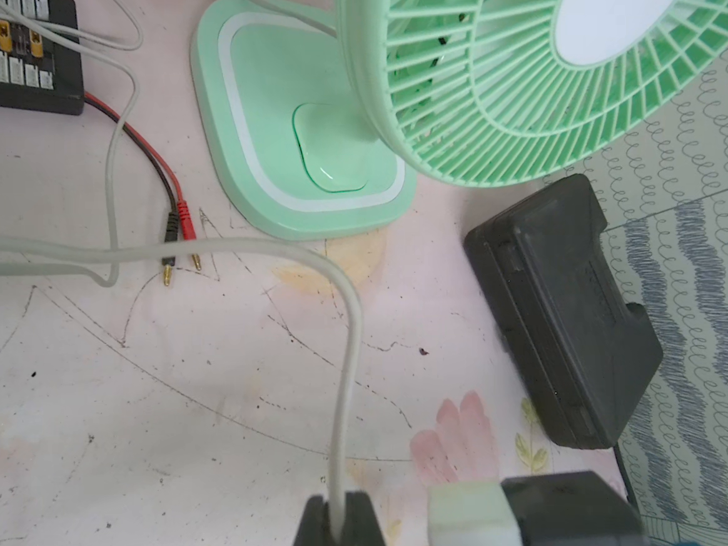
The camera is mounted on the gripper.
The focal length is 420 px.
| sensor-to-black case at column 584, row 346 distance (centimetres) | 41 |
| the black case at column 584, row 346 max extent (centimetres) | 23 |
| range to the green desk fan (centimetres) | 17 |
